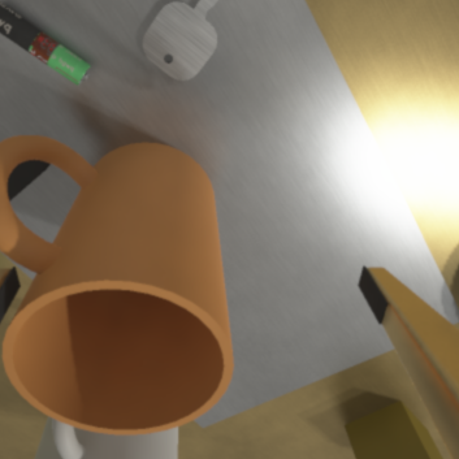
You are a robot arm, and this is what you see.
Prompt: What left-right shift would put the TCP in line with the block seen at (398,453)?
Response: 14 cm right

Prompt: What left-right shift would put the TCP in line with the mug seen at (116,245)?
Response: 2 cm left

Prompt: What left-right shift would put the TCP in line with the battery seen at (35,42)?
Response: 6 cm left

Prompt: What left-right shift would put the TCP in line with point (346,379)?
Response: 11 cm right

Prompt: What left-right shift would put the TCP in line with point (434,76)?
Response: 11 cm right

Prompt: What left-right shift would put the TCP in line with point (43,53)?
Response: 6 cm left

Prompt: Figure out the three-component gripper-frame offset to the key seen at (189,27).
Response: 0 cm left, 6 cm up, 8 cm forward

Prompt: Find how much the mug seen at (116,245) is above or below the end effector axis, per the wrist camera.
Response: 1 cm up

